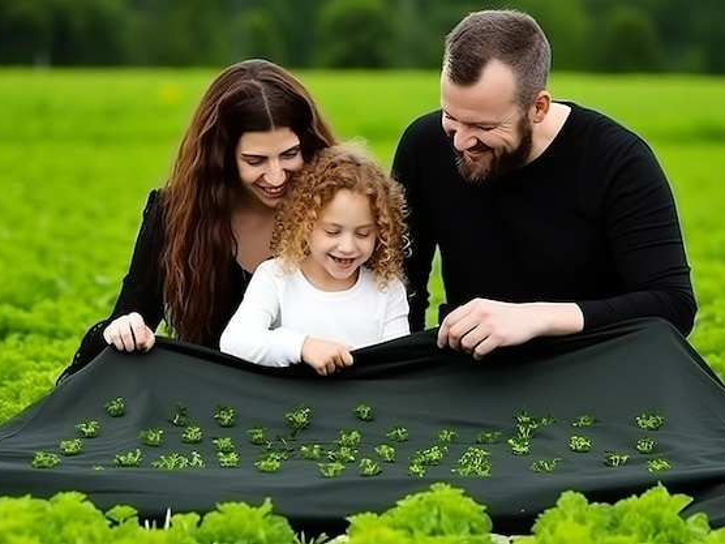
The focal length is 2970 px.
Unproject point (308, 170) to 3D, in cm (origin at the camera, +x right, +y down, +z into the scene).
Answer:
(-20, -37, 1089)

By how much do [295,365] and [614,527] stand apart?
2521 mm

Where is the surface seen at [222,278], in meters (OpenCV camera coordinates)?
(-0.53, 0.02, 11.34)

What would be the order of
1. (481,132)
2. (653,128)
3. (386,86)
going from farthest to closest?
1. (386,86)
2. (653,128)
3. (481,132)

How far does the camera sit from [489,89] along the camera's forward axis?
412 inches

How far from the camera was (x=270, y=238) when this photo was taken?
11.5 metres

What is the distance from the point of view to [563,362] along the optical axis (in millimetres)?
9932

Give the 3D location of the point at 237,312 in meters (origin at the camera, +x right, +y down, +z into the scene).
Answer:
(-0.44, 0.14, 10.61)

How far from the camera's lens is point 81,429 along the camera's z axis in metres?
9.60

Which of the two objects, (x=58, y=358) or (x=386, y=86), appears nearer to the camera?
(x=58, y=358)

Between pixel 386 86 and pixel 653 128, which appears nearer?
pixel 653 128

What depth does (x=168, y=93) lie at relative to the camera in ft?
220

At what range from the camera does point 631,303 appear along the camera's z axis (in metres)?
10.3

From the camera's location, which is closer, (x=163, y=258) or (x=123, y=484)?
(x=123, y=484)

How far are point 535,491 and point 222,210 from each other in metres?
3.22

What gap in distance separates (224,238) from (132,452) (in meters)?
2.33

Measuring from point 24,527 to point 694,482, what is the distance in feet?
7.24

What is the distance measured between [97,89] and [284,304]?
59652mm

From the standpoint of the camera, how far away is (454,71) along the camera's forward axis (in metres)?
10.5

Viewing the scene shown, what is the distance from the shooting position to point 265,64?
450 inches

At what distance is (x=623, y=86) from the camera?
248ft

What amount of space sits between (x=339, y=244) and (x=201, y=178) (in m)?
0.86

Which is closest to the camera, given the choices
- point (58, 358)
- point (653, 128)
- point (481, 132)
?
point (481, 132)
